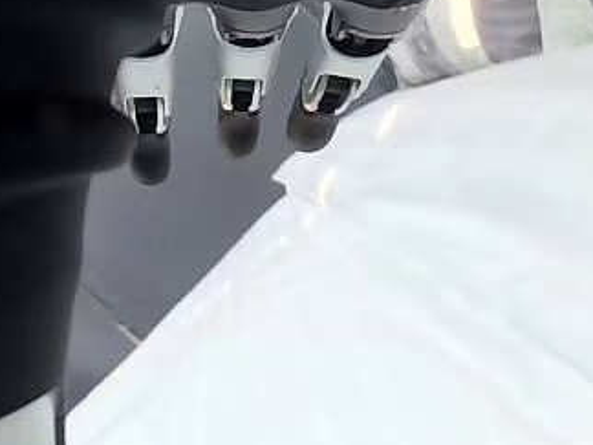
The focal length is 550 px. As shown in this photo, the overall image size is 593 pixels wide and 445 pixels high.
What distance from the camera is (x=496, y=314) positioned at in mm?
346

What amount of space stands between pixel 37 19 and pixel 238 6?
60 mm

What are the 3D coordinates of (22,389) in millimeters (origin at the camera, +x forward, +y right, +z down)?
(58, -31, 19)

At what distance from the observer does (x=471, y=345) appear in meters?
0.350

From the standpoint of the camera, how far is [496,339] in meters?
0.332

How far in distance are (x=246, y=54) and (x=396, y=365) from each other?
298 millimetres

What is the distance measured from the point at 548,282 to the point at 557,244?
0.028 metres

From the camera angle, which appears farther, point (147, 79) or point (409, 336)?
point (409, 336)

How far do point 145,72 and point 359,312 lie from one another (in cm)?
39.2

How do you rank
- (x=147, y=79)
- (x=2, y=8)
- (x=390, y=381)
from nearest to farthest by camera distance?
(x=2, y=8), (x=147, y=79), (x=390, y=381)

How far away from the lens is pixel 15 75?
0.051 metres

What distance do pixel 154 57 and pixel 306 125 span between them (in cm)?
5.2

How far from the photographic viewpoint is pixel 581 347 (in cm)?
27.8

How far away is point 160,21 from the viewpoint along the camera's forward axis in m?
0.071

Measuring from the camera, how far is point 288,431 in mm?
458

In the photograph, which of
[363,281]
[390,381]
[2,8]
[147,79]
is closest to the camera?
[2,8]

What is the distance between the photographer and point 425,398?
13.86 inches

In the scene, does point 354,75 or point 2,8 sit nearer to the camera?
point 2,8

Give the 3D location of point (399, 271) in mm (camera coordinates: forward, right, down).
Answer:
(497, 85, 43)

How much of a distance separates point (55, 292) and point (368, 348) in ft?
1.342

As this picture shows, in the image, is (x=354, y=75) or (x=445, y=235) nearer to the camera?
(x=354, y=75)

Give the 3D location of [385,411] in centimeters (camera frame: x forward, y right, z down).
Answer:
(37.6, 5.7, 12.4)

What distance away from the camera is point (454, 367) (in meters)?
0.352
